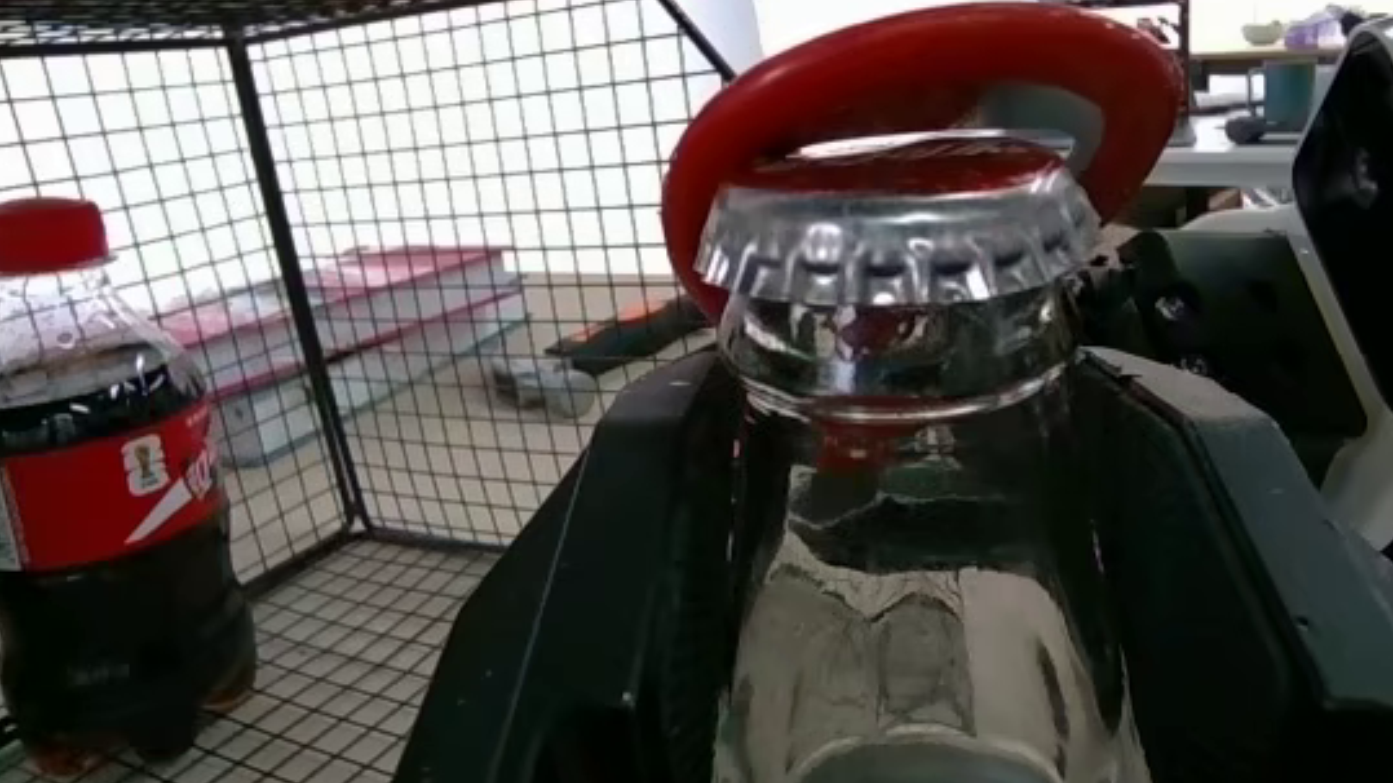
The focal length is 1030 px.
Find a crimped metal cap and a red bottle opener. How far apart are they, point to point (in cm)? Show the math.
Crimped metal cap: pixel (942, 215), depth ≈ 7.9 cm
Red bottle opener: pixel (918, 68), depth ≈ 7.5 cm
Difference in the image plane ≈ 1.1 cm
Depth difference = 7.9 − 7.5 = 0.4 cm
Distance = √(difference in the image plane² + depth difference²) = √(1.1² + 0.4²) = 1.2 cm
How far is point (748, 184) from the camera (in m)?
0.081
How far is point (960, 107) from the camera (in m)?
0.079
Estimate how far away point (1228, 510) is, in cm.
6.7
